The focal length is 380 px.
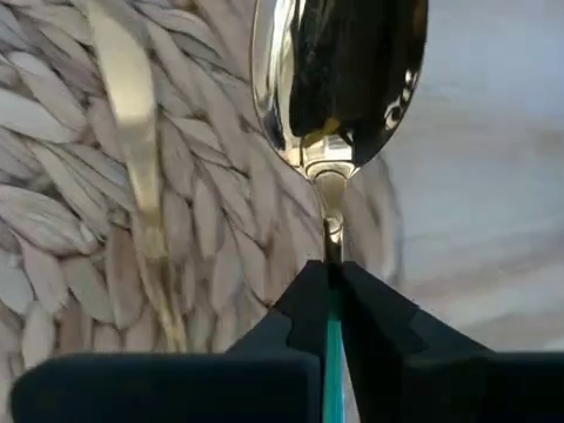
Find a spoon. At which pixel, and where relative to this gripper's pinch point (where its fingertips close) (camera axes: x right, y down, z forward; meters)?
(335,82), offset (-0.002, -0.053, -0.012)

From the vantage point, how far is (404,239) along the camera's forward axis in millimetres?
179

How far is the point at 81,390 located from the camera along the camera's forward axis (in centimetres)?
3.4

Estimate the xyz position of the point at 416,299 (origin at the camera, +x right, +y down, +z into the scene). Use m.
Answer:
(0.068, 0.044, 0.187)

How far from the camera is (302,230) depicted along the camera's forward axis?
15.4 cm

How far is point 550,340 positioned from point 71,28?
0.945ft

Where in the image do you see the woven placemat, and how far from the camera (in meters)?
(31,200), 0.122 meters

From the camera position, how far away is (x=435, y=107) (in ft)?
0.59

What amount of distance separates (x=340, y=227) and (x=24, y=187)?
0.321 feet

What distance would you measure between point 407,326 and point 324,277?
0.090 ft

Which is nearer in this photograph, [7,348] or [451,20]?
[7,348]

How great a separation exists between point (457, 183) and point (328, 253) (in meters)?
0.12

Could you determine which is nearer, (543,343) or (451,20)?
(451,20)

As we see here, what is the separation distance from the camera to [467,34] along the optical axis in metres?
0.18

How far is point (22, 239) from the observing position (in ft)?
0.40

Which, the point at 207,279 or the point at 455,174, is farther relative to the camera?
the point at 455,174

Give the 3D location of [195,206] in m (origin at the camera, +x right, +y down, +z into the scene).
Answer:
(-0.031, -0.002, 0.139)

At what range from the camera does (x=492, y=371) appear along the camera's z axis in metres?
0.04

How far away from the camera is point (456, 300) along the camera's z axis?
0.642 ft
